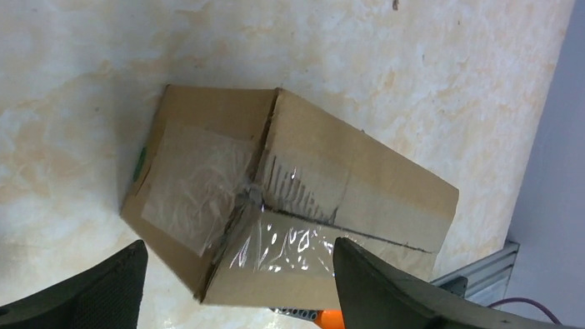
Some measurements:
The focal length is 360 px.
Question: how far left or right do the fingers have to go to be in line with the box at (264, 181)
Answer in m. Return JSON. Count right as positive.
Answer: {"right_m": 0.009}

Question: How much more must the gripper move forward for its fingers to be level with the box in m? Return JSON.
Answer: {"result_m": 0.016}

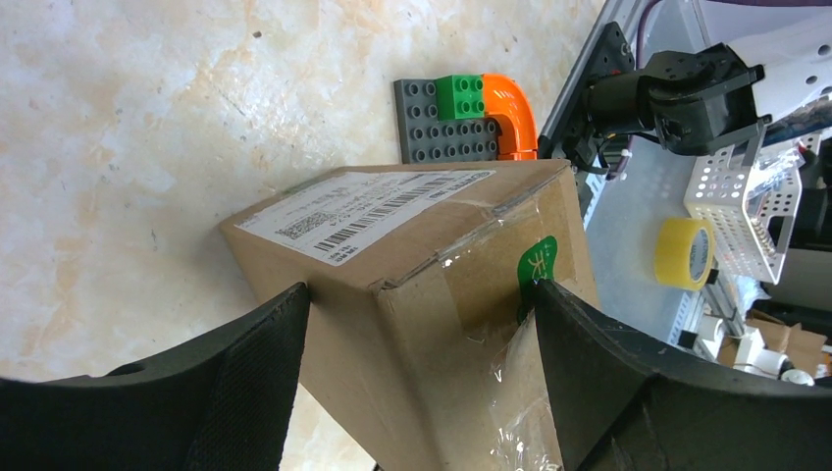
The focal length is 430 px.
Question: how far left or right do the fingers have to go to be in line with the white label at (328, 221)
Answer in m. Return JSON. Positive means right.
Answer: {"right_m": -0.040}

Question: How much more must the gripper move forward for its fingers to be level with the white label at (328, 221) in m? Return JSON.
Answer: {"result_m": 0.038}

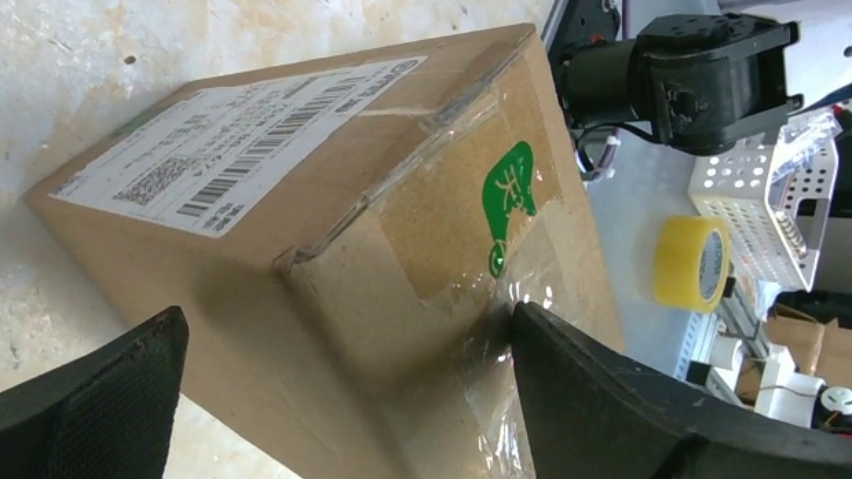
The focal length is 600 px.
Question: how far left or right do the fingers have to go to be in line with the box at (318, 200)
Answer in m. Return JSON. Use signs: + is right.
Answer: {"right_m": -0.007}

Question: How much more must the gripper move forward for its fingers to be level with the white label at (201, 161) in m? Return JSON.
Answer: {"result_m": 0.046}

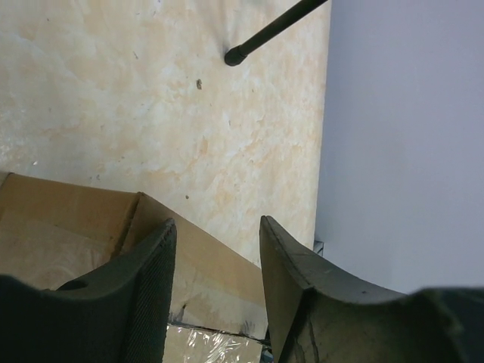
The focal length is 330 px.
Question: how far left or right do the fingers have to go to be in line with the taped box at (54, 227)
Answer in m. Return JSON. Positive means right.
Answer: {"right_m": -0.078}

